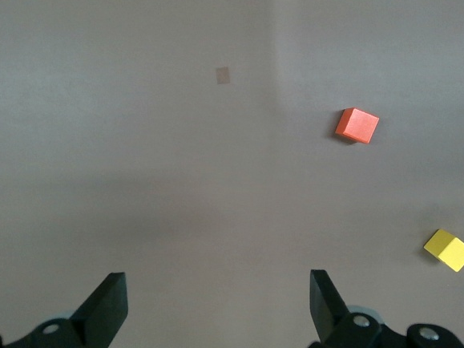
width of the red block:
6.1 centimeters
